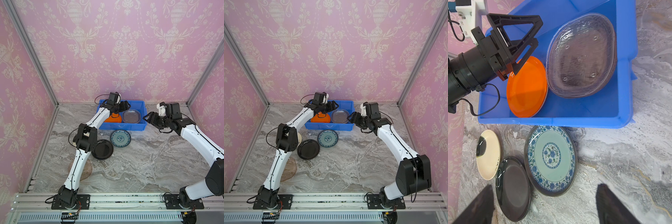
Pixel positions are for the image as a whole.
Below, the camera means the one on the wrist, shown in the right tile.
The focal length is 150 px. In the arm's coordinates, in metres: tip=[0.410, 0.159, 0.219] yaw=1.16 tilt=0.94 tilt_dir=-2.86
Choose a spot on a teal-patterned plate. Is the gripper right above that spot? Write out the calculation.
Teal-patterned plate: at (549, 159)
Where the gripper would land: (626, 162)
Error right in the picture: about -0.160 m
Error up in the picture: about -0.009 m
Picture right, in the arm's axes = (cos(yaw), sin(yaw)) = (cos(1.16), sin(1.16)) = (0.399, 0.917)
Picture up, in the arm's axes = (-sin(yaw), cos(yaw)) = (-0.917, 0.399)
Move = error right * picture right + error up * picture up = -0.160 * (0.399, 0.917) + (-0.009) * (-0.917, 0.399) = (-0.056, -0.150) m
Target = tip + move = (0.410, 0.159) + (-0.056, -0.150) = (0.354, 0.009) m
Distance to move = sqrt((-0.056)^2 + (-0.150)^2) = 0.160 m
Lined up (within 0.02 m)? 0.160 >= 0.02, so no
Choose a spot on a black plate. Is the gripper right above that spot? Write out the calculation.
Black plate: at (513, 189)
Where the gripper would land: (626, 162)
Error right in the picture: about -0.289 m
Error up in the picture: about -0.091 m
Picture right, in the arm's axes = (cos(yaw), sin(yaw)) = (cos(1.16), sin(1.16)) = (0.399, 0.917)
Picture up, in the arm's axes = (-sin(yaw), cos(yaw)) = (-0.917, 0.399)
Move = error right * picture right + error up * picture up = -0.289 * (0.399, 0.917) + (-0.091) * (-0.917, 0.399) = (-0.032, -0.301) m
Target = tip + move = (0.410, 0.159) + (-0.032, -0.301) = (0.378, -0.142) m
Distance to move = sqrt((-0.032)^2 + (-0.301)^2) = 0.303 m
Lined up (within 0.02 m)? 0.303 >= 0.02, so no
